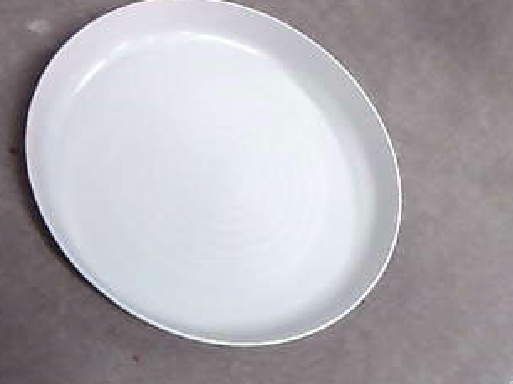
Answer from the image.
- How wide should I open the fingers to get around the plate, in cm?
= 19.0
